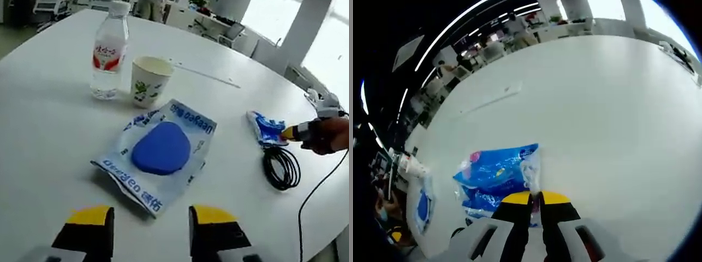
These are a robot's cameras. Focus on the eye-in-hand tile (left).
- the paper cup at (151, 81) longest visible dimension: 9.9 cm
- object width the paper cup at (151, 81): 5.9 cm
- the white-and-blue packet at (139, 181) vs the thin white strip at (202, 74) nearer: The white-and-blue packet
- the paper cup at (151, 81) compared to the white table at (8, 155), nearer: The white table
